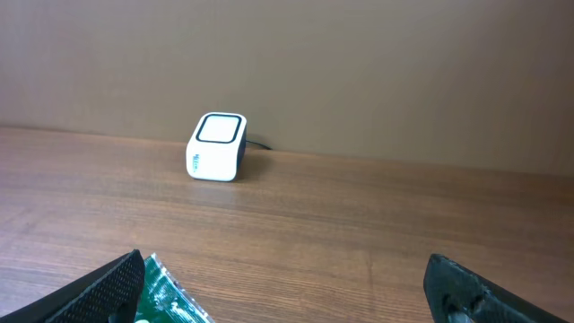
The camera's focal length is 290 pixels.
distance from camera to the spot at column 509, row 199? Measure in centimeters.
The depth is 49.5 cm.
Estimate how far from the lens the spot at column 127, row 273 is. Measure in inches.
The depth is 3.4 in.
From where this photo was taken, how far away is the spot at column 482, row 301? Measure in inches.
Maybe 2.7 in.
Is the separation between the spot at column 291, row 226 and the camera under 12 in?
Nope.
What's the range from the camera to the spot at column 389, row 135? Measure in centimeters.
That's 60.0 cm.
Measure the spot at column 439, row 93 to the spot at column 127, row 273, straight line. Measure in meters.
Looks like 0.600 m.
